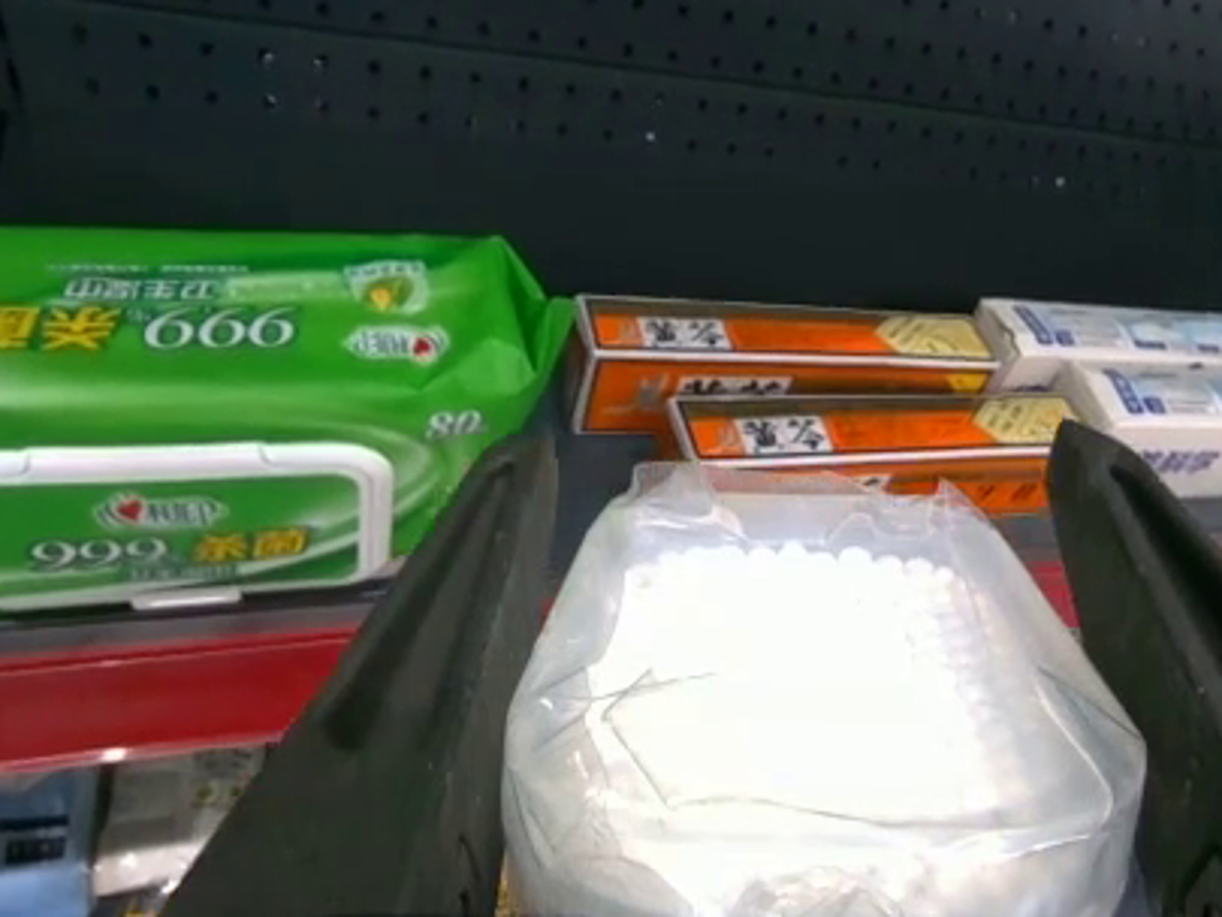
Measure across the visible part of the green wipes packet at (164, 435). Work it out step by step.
Physical size ≈ 10.1 cm
Endpoints: (164, 233), (164, 592)
Size in pixels = 592 − 233 = 359 px
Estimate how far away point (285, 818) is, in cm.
7.6
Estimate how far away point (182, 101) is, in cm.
47.4
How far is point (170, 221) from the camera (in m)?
0.436
